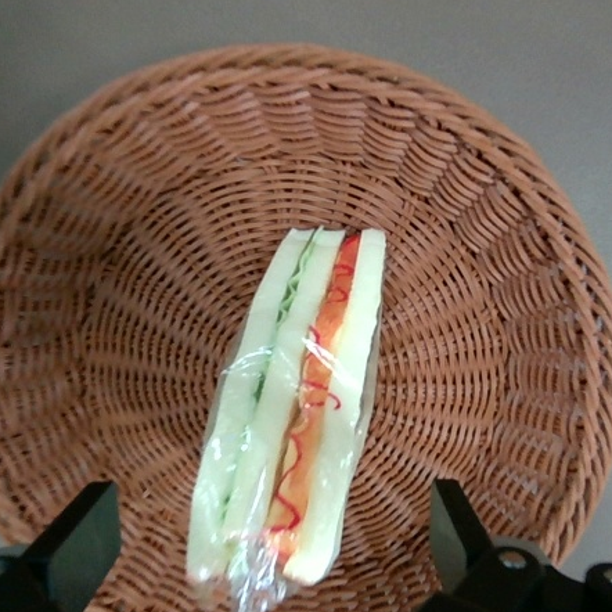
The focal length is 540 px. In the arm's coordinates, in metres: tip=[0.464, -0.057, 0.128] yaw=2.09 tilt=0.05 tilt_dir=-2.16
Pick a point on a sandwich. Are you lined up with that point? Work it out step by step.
Sandwich: pixel (294, 418)
Spot straight below the gripper: (308, 486)
Gap right in the picture ≈ -0.006 m
Gap up in the picture ≈ 0.018 m
Picture right, in the arm's axes = (cos(yaw), sin(yaw)) = (cos(2.09), sin(2.09)) = (-0.496, 0.868)
Picture up, in the arm's axes = (-sin(yaw), cos(yaw)) = (-0.868, -0.496)
Move = gap right × picture right + gap up × picture up = -0.006 × (-0.496, 0.868) + 0.018 × (-0.868, -0.496) = (-0.013, -0.014) m
New position = tip + move = (0.464, -0.057) + (-0.013, -0.014) = (0.451, -0.071) m
Distance to move = √((-0.013)² + (-0.014)²) = 0.019 m
Lined up (within 0.02 m)? 0.019 < 0.02, so yes
